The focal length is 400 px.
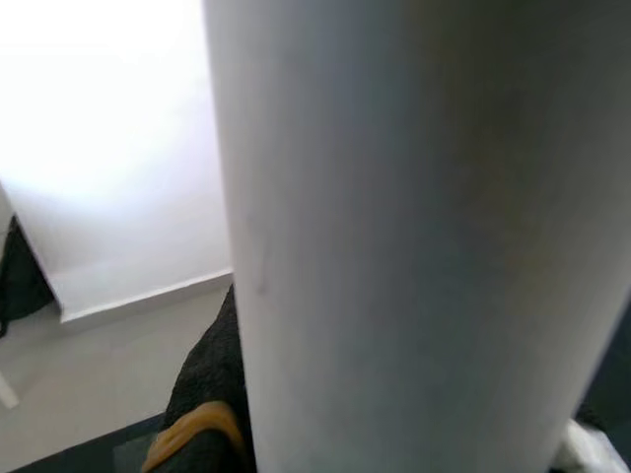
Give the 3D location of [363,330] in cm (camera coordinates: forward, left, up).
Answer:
(5.1, -0.6, -1.2)

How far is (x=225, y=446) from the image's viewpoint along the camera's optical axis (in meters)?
0.061

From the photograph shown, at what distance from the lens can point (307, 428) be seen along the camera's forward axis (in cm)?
5.9

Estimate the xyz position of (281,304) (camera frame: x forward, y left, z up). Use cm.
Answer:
(5.4, 0.5, -0.9)

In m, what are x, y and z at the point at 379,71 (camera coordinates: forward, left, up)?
(0.040, -0.006, 0.017)

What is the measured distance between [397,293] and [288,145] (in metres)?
0.022

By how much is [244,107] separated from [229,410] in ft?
0.157

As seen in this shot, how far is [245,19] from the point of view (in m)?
0.046

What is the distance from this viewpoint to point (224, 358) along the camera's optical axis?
6.9cm

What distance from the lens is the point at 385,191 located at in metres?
0.044

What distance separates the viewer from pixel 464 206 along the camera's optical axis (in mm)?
43

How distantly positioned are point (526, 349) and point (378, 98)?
0.122 ft

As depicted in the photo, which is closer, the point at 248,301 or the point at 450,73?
the point at 450,73

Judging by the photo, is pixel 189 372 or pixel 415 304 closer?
pixel 415 304

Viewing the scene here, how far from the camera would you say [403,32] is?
3.9 centimetres

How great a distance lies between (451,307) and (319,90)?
0.097 ft

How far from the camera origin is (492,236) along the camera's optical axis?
0.044 m

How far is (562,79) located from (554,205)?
0.043 ft

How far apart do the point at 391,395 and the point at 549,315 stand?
2.3cm

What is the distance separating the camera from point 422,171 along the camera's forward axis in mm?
42
